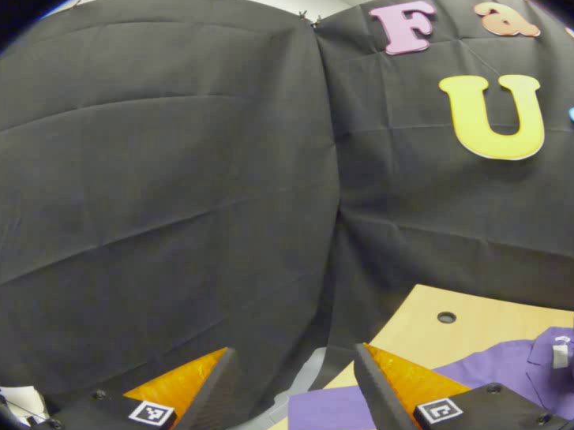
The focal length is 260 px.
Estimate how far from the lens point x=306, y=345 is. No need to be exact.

roughly 111 cm

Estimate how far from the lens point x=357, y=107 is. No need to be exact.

roughly 103 cm

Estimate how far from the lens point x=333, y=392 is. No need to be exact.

roughly 39 cm

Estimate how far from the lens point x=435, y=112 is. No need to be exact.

roughly 75 cm

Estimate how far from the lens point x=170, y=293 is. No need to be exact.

roughly 63 cm

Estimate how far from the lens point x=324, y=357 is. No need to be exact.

roughly 116 cm

